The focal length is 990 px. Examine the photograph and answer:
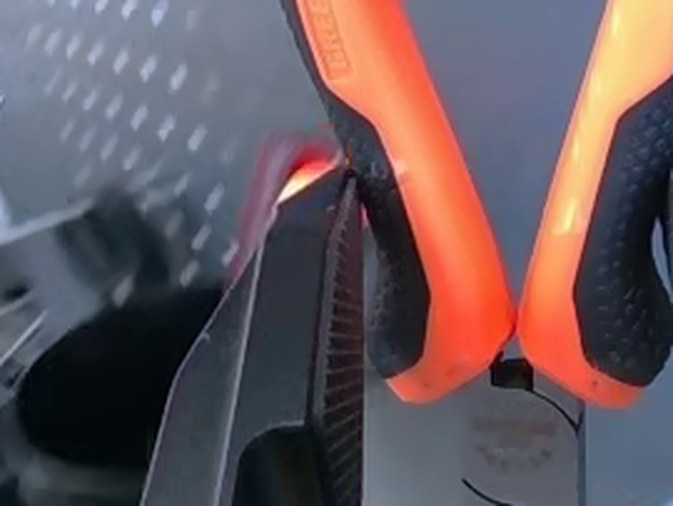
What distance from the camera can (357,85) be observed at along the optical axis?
107 millimetres

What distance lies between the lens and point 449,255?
0.357ft

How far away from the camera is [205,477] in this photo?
78 mm

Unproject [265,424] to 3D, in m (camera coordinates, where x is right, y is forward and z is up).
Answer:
(-0.005, 0.081, -0.013)

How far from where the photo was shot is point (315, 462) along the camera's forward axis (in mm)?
82

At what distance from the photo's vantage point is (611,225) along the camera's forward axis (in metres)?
0.104

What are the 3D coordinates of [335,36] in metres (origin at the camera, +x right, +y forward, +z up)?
(0.000, 0.107, 0.024)

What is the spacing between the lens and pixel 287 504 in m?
0.083

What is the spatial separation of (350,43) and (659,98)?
0.111 feet

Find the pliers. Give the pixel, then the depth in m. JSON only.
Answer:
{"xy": [631, 6], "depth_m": 0.099}

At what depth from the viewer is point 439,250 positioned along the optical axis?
109 millimetres

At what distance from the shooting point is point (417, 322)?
0.366 feet
